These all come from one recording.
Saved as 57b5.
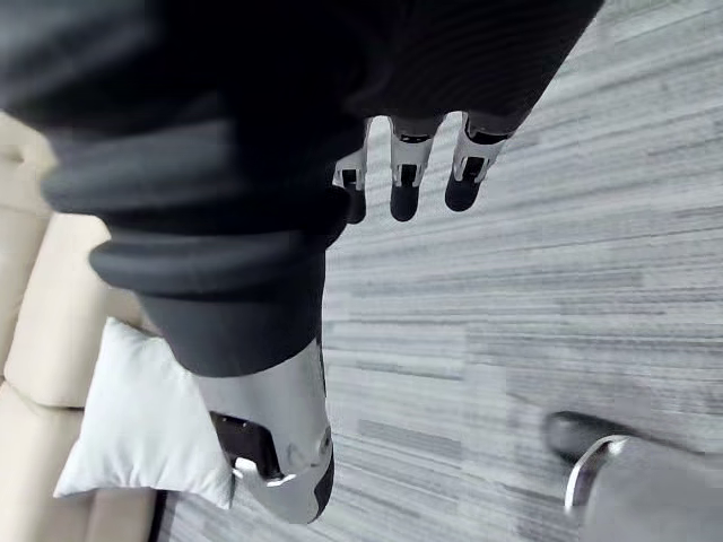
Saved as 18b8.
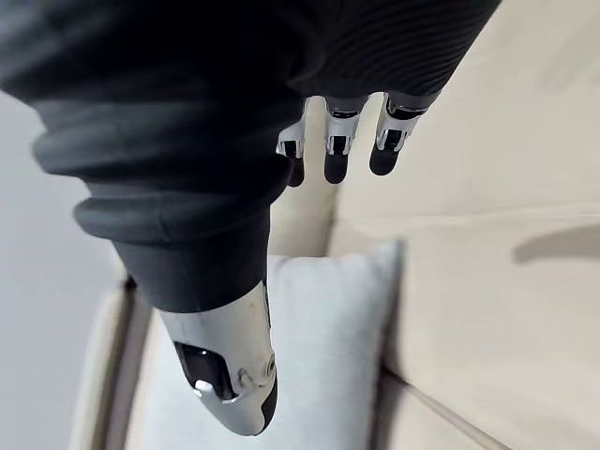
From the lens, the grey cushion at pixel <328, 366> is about 35.1 cm away.
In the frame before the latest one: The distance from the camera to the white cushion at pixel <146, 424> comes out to 79.3 cm.
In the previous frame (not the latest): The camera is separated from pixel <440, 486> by 57.0 cm.
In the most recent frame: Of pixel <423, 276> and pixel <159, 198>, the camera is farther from pixel <423, 276>.
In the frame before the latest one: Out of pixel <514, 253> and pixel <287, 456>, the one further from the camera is pixel <514, 253>.
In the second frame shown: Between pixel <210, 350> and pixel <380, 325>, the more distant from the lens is pixel <380, 325>.
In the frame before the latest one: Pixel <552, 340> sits 52.6 cm from the camera.
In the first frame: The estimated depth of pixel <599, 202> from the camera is 53.6 cm.
